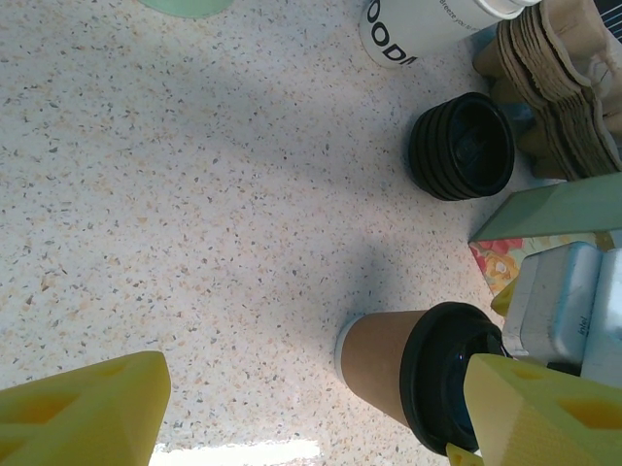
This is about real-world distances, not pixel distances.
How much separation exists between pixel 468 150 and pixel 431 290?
13.2 centimetres

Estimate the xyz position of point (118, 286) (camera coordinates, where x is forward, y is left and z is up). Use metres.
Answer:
(0.218, 0.112, -0.032)

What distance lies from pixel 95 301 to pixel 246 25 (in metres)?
0.217

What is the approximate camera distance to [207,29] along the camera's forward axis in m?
0.262

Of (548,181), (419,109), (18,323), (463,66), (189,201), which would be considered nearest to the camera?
(18,323)

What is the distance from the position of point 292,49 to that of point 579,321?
0.269 metres

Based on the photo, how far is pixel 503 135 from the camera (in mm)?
340

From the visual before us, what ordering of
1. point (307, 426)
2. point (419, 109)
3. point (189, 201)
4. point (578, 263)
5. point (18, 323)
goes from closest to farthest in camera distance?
point (578, 263), point (18, 323), point (189, 201), point (307, 426), point (419, 109)

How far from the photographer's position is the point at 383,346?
240 millimetres

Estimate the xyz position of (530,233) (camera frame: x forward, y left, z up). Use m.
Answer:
(0.339, -0.198, -0.001)

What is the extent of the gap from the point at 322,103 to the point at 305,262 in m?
0.131

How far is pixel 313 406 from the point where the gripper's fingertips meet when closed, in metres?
0.205

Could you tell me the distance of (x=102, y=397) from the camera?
0.068 m

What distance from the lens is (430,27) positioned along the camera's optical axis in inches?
11.22

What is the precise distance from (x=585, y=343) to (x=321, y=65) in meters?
0.272

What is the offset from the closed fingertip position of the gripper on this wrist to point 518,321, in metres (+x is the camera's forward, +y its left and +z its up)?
(0.039, -0.072, 0.003)

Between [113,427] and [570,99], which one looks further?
[570,99]

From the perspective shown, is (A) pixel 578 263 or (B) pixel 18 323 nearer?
(A) pixel 578 263

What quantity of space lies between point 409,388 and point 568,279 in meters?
0.113

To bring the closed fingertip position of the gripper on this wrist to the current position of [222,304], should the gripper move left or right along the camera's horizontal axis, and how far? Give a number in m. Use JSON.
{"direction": "left", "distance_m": 0.060}

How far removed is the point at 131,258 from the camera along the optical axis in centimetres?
22.3

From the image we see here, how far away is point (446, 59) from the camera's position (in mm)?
399

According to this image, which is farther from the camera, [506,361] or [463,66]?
[463,66]

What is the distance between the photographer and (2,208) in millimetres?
194

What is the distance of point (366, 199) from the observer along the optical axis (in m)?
0.322

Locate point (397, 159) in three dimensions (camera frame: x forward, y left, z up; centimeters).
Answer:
(34.6, -8.0, 6.7)

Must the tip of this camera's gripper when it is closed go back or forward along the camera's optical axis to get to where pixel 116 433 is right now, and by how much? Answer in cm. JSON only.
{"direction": "back", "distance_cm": 2.2}
